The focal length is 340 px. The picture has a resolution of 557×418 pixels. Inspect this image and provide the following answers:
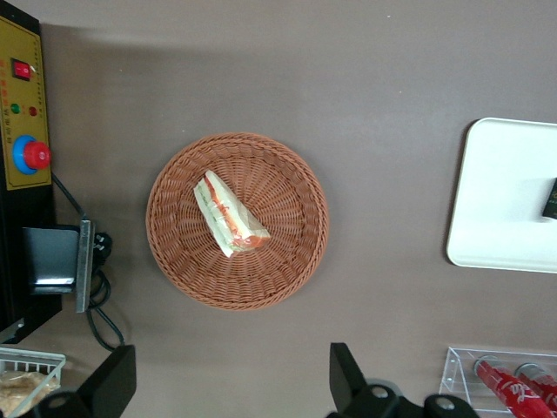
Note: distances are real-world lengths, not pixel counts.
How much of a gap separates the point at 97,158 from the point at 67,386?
44.5cm

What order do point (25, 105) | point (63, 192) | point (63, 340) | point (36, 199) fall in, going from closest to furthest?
1. point (25, 105)
2. point (36, 199)
3. point (63, 192)
4. point (63, 340)

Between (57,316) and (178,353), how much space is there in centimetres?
23.3

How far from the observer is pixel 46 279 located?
53.9 centimetres

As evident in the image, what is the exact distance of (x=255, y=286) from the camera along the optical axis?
0.59 meters

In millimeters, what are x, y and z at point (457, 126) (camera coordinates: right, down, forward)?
(304, -150, 578)

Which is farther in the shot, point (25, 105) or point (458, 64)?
point (458, 64)

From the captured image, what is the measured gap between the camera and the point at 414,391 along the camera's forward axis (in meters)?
0.67

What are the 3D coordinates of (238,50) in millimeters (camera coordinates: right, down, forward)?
(-70, -266, 549)

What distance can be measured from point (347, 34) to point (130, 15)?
13.83 inches

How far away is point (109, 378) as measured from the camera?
0.464 ft

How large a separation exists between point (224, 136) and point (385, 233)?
1.079 feet

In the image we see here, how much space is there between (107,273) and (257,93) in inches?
16.41

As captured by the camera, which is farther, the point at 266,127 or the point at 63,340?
the point at 63,340

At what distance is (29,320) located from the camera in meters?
0.53

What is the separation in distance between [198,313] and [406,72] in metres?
0.56

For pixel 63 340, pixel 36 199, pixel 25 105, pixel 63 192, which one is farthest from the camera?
pixel 63 340

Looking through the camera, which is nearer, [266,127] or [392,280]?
[266,127]

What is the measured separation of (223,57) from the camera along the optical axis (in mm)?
550

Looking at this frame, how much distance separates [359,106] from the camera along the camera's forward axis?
0.57 m

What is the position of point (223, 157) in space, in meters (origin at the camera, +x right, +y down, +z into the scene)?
(-0.095, -0.093, 0.558)

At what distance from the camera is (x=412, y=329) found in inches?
25.34

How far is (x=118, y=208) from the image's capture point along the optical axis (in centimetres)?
59.0
